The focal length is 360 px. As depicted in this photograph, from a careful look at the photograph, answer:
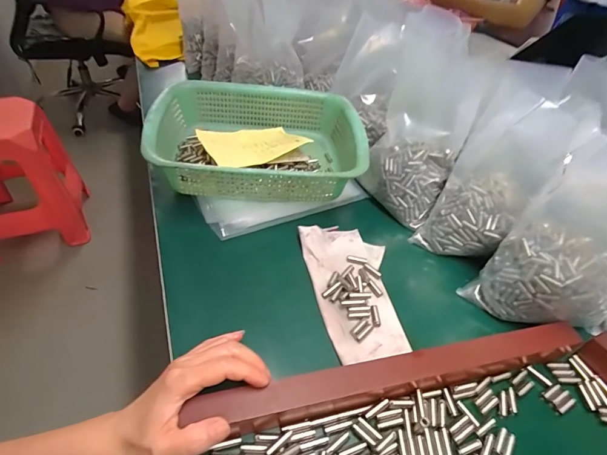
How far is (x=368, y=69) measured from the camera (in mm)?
573

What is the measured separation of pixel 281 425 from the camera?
0.304m

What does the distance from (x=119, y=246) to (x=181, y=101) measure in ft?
4.709

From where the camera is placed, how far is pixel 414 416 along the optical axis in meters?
0.324

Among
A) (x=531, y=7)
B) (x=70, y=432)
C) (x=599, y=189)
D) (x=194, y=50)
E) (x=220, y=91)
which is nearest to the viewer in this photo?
(x=70, y=432)

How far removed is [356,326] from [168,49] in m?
0.777

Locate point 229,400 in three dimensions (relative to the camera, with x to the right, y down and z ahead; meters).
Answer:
(-0.058, 0.137, 0.282)

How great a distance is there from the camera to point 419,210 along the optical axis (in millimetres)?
513

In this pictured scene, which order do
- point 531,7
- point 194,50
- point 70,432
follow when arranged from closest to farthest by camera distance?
point 70,432
point 194,50
point 531,7

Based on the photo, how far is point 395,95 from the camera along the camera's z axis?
487 mm

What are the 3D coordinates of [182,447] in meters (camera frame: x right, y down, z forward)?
(-0.082, 0.149, 0.241)

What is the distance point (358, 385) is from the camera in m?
0.304

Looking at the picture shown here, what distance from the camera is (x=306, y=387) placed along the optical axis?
0.294m

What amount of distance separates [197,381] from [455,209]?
1.199 feet

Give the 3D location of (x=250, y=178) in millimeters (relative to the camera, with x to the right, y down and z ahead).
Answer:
(-68, -63, 458)

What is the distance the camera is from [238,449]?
28.6 centimetres

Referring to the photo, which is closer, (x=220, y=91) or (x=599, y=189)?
(x=599, y=189)

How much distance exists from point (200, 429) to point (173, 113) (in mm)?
450

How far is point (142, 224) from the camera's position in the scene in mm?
1749

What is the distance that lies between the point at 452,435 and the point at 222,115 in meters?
0.548

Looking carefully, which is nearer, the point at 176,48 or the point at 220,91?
the point at 220,91

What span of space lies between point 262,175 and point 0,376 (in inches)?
57.11
